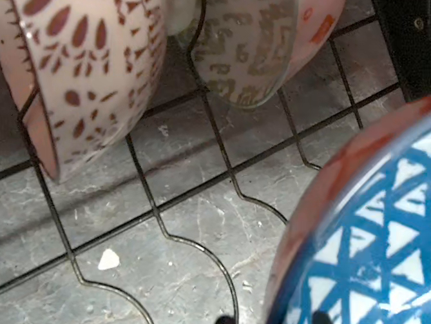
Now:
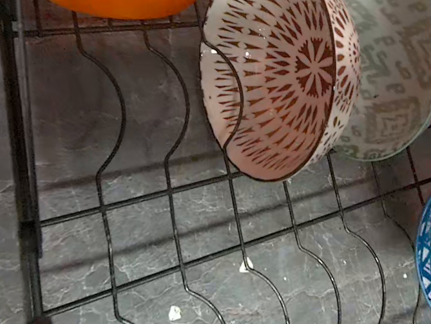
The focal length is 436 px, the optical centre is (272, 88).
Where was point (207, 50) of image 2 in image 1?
out of view
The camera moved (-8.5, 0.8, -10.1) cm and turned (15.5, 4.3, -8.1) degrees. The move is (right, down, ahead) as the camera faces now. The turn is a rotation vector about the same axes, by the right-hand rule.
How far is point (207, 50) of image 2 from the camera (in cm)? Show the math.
Same point in image 1: out of view, so can't triangulate
Depth by eye ≈ 27.3 cm
